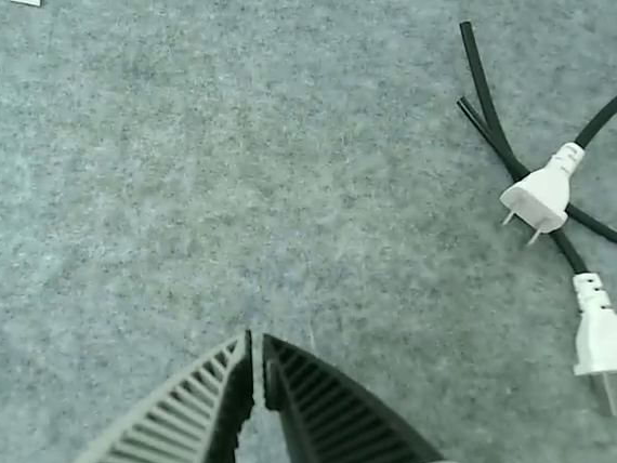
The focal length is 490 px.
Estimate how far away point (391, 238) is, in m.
0.203
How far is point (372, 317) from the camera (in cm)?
19.0
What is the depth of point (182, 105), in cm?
22.4
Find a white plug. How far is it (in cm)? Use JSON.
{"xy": [539, 197], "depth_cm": 19.1}
